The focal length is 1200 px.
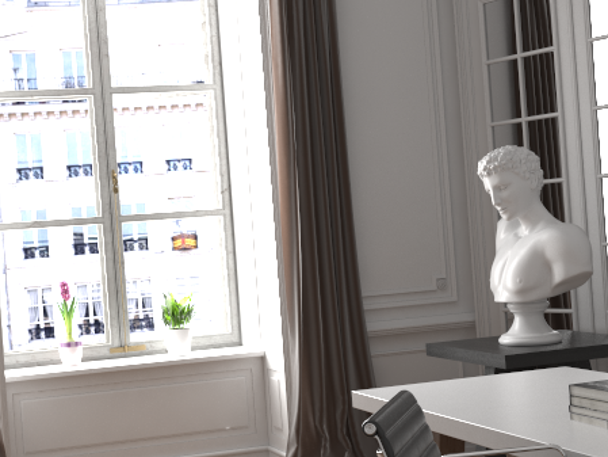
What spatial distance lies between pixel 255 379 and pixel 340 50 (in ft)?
6.16

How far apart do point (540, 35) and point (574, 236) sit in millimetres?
1320

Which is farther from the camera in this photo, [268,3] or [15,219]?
[15,219]

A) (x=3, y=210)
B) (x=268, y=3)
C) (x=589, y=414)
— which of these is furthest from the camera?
(x=3, y=210)

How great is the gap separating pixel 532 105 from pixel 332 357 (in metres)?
1.67

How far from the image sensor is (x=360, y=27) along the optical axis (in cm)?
662

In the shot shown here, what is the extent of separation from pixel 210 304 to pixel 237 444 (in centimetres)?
324

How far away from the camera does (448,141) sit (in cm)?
679

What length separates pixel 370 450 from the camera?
251 inches

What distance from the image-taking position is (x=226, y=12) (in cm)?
687

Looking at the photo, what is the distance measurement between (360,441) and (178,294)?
371 cm

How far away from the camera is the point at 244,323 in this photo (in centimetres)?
697

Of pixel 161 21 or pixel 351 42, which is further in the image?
pixel 161 21

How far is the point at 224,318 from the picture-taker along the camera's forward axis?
7.16m

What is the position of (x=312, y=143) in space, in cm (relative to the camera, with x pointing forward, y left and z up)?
(641, -4, 45)

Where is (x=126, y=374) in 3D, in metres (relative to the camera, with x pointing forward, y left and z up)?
(6.46, 0.97, -0.80)

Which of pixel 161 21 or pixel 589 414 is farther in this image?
pixel 161 21

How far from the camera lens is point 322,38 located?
6390 millimetres

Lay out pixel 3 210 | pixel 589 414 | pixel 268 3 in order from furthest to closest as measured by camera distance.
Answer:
1. pixel 3 210
2. pixel 268 3
3. pixel 589 414

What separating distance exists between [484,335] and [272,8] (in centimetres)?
212

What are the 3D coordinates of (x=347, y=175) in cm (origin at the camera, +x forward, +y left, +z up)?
(642, -23, 28)

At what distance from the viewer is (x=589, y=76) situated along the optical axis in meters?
6.01

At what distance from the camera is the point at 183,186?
32.2 feet
